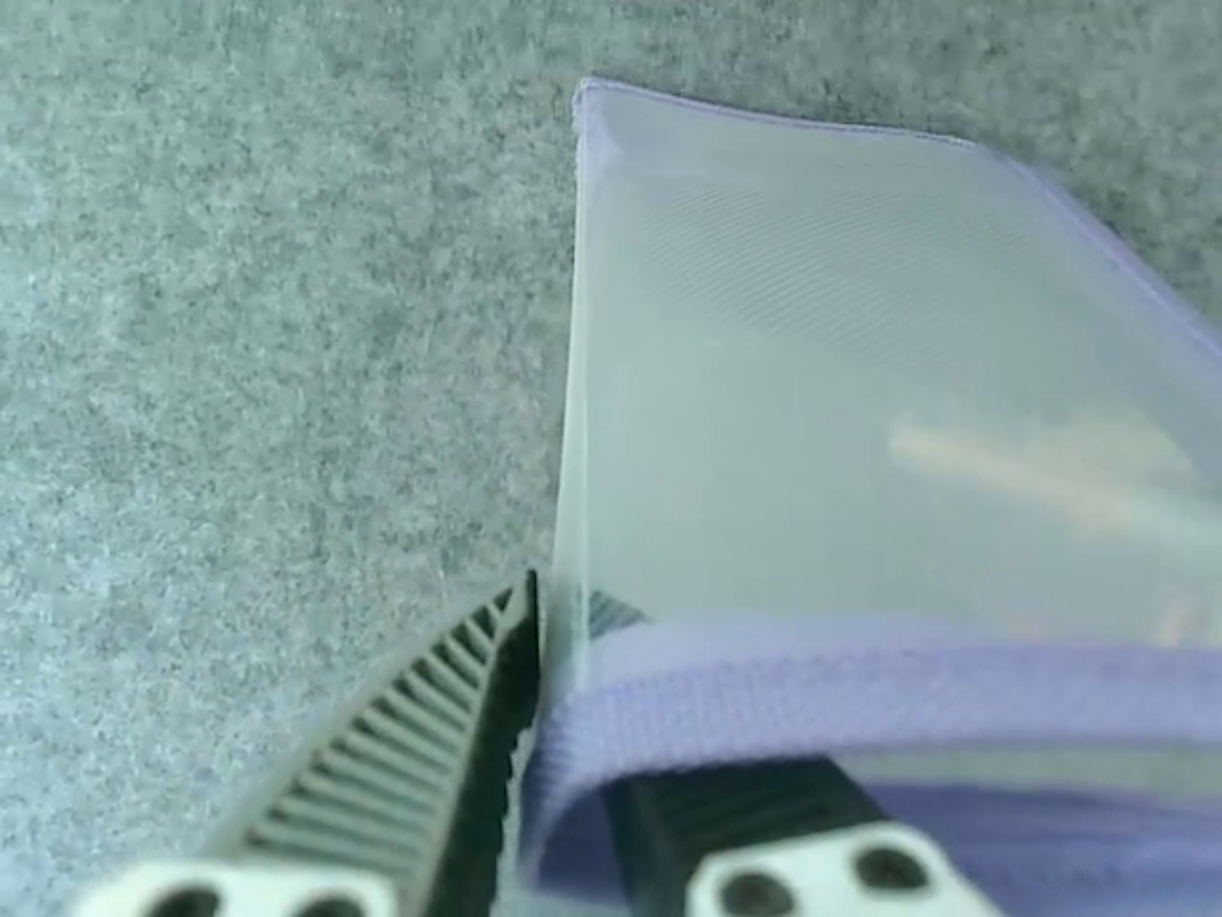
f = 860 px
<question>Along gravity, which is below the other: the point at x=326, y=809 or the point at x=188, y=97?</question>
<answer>the point at x=188, y=97</answer>
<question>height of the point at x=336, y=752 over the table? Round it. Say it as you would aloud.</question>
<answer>nineteen centimetres</answer>
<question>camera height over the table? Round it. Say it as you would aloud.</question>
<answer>twenty-six centimetres</answer>
